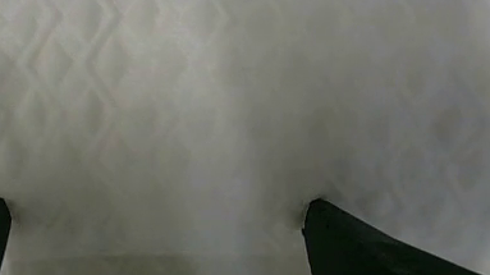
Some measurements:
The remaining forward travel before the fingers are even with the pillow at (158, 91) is 2.3 cm.
